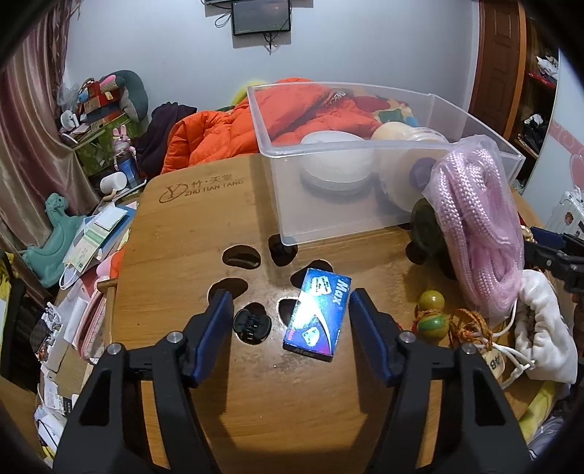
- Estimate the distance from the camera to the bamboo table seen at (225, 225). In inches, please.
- Somewhere near 6.5 inches.
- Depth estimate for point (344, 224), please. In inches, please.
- Roughly 5.8 inches.
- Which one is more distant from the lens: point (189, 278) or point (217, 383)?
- Farther: point (189, 278)
